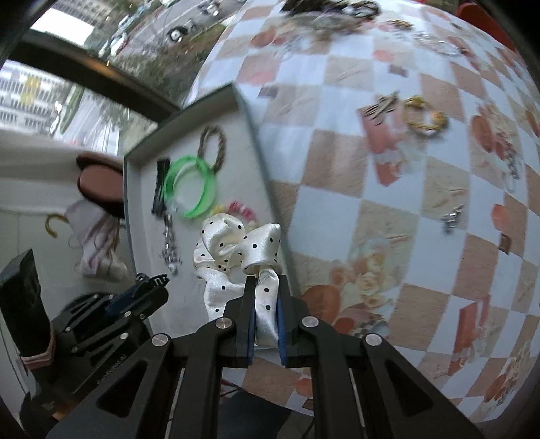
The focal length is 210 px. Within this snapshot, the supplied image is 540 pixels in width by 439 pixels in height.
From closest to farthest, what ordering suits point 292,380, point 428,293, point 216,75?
point 428,293, point 292,380, point 216,75

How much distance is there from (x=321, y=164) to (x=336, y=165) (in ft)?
0.052

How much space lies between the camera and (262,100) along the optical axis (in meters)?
0.226

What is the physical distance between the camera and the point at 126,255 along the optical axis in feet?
1.760

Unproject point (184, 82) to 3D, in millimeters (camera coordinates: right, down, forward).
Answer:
(-859, -1604, 1704)

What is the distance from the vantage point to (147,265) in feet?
0.889

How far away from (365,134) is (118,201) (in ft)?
1.816

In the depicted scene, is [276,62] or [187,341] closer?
[187,341]

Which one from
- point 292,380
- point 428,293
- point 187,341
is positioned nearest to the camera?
point 187,341

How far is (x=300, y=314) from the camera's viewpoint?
8.3 centimetres

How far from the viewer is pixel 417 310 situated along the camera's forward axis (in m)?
0.155

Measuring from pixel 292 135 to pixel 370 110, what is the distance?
96mm

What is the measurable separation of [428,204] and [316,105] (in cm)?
16.3

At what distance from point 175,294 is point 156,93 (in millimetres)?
721

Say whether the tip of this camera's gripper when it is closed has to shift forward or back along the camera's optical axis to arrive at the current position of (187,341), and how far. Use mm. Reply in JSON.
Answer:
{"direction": "back", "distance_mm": 60}

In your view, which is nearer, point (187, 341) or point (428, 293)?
point (187, 341)

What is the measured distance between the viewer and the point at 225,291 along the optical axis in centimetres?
12.9

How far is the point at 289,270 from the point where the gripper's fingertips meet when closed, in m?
0.075

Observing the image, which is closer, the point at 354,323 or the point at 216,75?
the point at 354,323

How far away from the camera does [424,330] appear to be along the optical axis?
0.488ft

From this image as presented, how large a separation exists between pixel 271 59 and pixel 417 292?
1.130 feet

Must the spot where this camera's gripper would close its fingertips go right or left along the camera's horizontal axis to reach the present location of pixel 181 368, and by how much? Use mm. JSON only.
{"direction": "left", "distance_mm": 33}

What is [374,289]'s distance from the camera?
0.175 metres

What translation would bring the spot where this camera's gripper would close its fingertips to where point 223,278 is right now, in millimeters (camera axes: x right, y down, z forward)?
(-28, -5, 4)

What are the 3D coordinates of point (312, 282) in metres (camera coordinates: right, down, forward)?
(0.048, 0.051, 0.198)

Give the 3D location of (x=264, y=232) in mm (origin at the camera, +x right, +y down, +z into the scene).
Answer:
(0, 1, 127)

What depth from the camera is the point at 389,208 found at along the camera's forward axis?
0.174 metres
